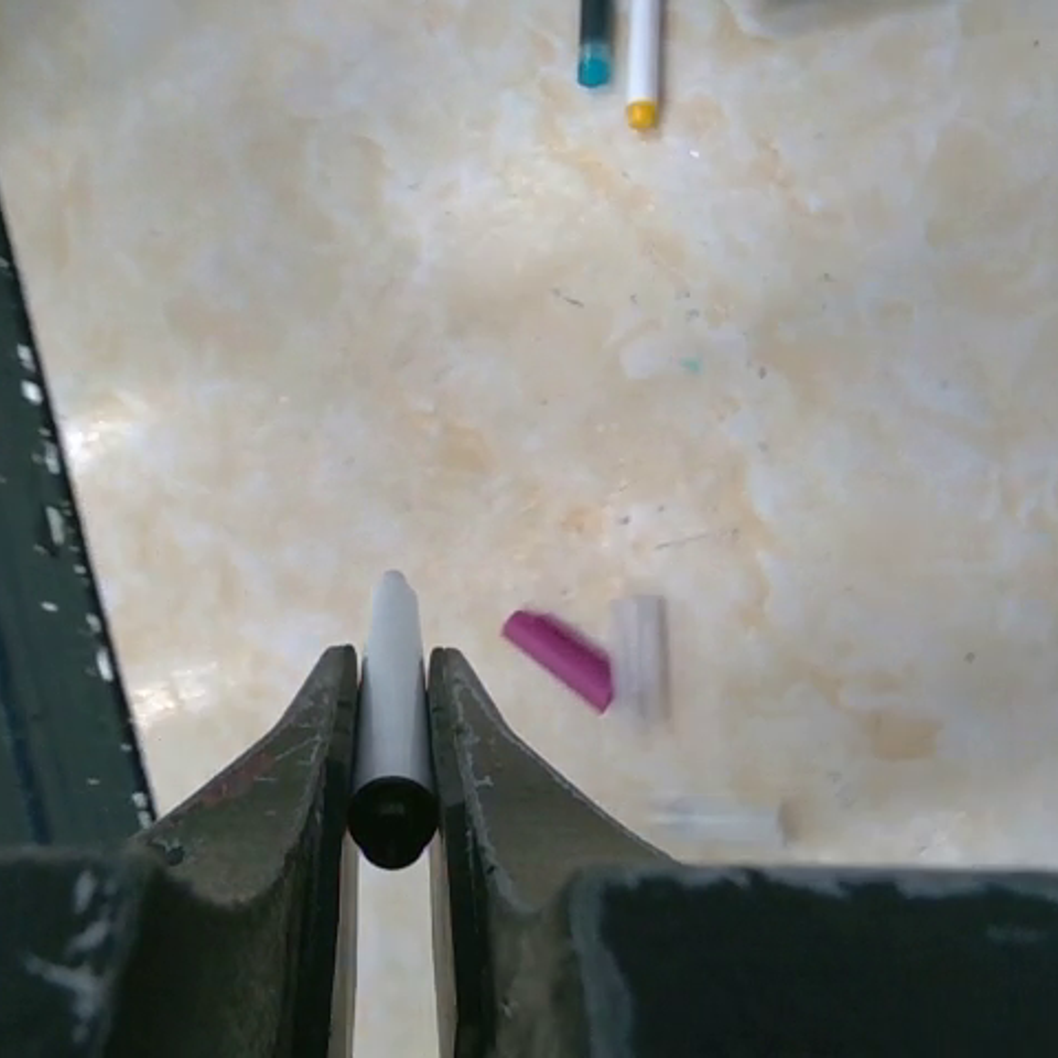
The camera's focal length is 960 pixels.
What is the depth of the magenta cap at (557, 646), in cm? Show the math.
Real size: about 3.9 cm
Edge pixels: (515, 613), (612, 690)
Size in the image = sqrt((612 - 515)^2 + (690 - 613)^2) = 124 px
Depth = focal length * real size / size in the image = 960 * 3.9 / 124 = 30.2 cm
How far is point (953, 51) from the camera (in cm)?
26.4
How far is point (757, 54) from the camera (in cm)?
28.7
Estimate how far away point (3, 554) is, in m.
0.429
